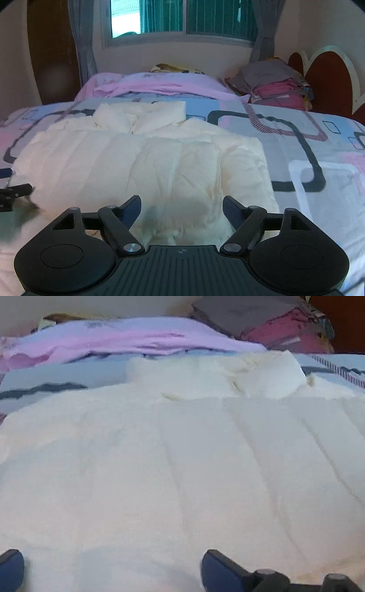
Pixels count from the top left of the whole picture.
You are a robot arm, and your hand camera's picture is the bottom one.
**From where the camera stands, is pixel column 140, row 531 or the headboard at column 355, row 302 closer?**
pixel column 140, row 531

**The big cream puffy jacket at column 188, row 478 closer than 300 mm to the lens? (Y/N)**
Y

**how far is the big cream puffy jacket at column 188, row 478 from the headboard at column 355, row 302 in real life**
1561 mm

